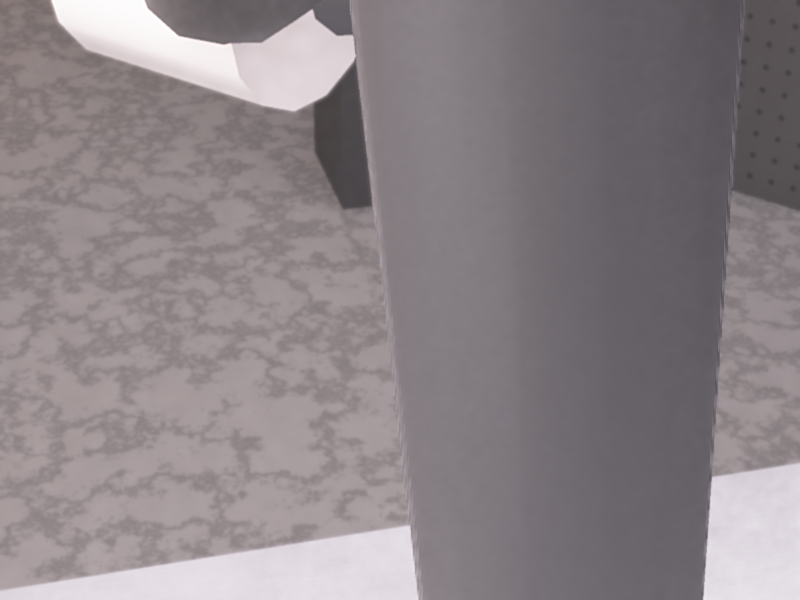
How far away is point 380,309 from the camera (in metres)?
2.48

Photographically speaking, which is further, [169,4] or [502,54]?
[169,4]

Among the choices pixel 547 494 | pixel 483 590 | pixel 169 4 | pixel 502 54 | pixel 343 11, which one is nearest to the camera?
pixel 502 54

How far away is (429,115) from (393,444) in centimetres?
196.6

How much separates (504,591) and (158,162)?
2.80 meters

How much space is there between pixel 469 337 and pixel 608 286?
0.02 metres

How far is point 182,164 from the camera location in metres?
2.97

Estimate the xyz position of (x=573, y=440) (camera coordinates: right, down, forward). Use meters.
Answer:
(0.026, 0.021, 0.218)

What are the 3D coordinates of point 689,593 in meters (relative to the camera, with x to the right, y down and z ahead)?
(0.052, 0.052, 0.257)

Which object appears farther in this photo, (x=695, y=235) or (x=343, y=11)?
(x=343, y=11)

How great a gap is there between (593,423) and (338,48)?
271 millimetres

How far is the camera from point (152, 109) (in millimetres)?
3209

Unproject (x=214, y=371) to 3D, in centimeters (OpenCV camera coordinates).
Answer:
(-29.7, 11.5, 230.5)

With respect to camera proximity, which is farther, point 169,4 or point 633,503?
point 169,4

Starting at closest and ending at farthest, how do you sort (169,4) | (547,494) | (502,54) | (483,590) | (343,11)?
(502,54), (547,494), (483,590), (169,4), (343,11)

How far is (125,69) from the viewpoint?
3413mm

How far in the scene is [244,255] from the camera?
103.76 inches

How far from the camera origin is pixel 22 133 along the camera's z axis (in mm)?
3091

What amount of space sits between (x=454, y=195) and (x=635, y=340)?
3.6cm

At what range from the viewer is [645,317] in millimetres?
207

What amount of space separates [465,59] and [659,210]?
36 millimetres

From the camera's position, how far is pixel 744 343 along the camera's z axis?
239.2cm

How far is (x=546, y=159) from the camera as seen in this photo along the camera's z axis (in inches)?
7.39
